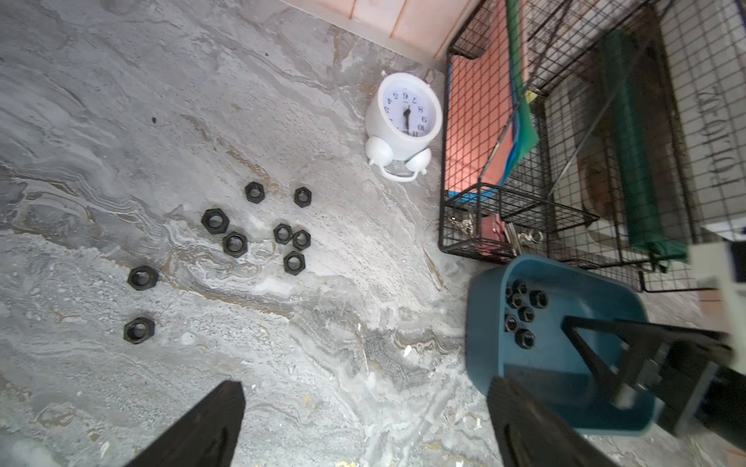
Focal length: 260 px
(1) so is the teal storage box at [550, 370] left of the tool tip or what
Return a boolean.
Solution: False
(2) In gripper terms, how much left/right and up/down until the tool tip points at the white clock?
Solution: Move 4.7 cm right and 7.1 cm up.
(3) find the forward offset of the teal storage box from the fingertips along the tool axis
Solution: Around 17.0 cm forward.
